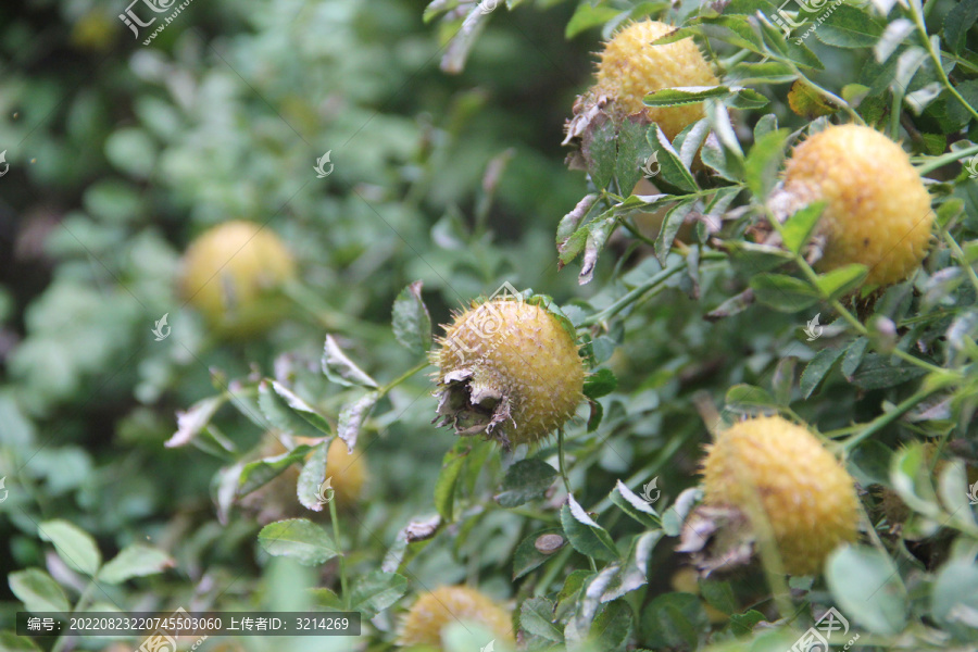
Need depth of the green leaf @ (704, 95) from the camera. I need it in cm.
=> Its depth is about 25.3 centimetres.
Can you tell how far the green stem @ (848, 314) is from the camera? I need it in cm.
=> 23.1 centimetres from the camera.
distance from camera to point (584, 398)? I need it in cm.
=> Close to 26.9 centimetres.
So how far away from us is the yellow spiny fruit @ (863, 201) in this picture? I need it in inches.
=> Roughly 9.0 inches.
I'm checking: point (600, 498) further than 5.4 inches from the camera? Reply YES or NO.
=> YES
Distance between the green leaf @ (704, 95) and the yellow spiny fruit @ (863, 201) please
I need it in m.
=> That's roughly 0.046 metres.
